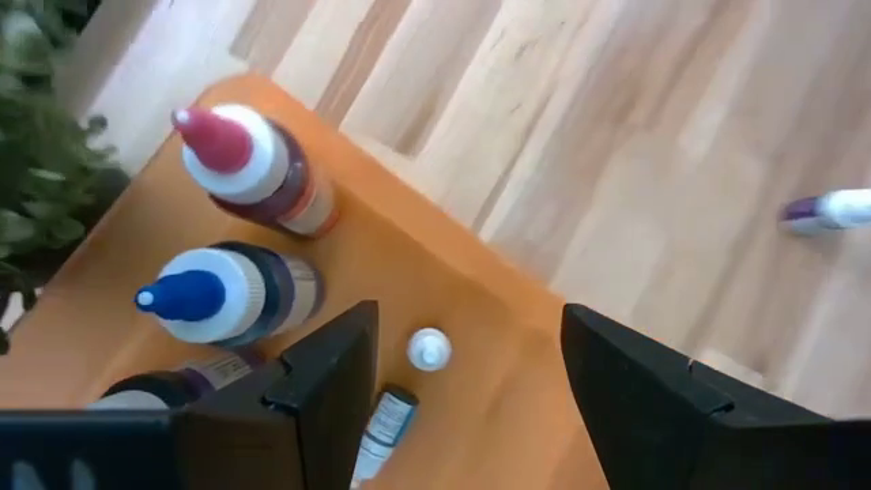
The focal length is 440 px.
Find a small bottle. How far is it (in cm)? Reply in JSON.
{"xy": [247, 164], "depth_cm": 13.0}
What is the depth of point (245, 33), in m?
0.23
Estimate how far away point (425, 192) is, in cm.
23.2
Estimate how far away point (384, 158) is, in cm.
23.3
